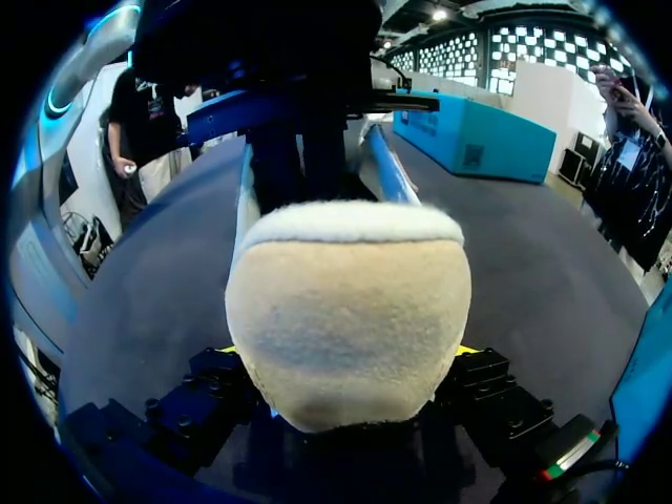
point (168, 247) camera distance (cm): 21.6
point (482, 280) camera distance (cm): 17.2
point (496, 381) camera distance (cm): 5.8
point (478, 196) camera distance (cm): 28.6
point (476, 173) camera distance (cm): 34.3
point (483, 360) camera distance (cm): 6.7
